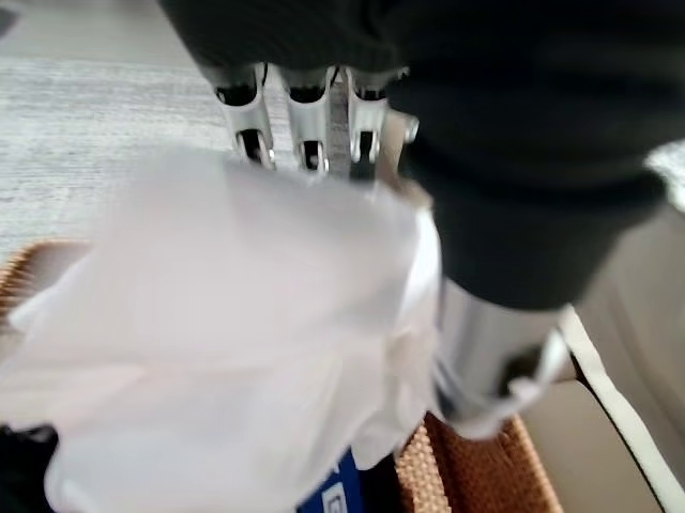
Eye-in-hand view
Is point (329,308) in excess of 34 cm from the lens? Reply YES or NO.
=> NO
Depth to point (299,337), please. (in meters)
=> 0.145 m from the camera.
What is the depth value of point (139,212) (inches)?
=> Maybe 5.4 in.
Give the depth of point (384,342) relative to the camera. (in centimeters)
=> Roughly 15.3 cm.
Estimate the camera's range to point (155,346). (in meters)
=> Looks like 0.145 m.
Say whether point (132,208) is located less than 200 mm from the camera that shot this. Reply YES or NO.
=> YES
